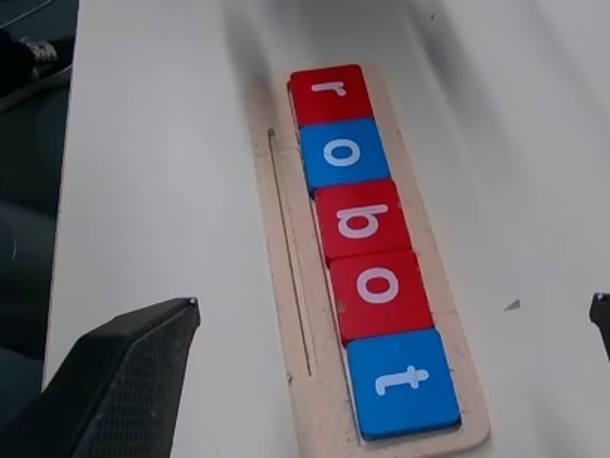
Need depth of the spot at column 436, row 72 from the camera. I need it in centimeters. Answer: Approx. 24.7 cm
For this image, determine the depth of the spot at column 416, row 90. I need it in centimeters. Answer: Approx. 24.2 cm
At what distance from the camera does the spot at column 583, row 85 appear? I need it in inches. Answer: Approx. 9.5 in
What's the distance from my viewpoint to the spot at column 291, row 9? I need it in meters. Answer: Approx. 0.269 m
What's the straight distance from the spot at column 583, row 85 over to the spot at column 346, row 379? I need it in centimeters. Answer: Approx. 16.1 cm
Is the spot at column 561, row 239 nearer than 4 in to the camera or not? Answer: No
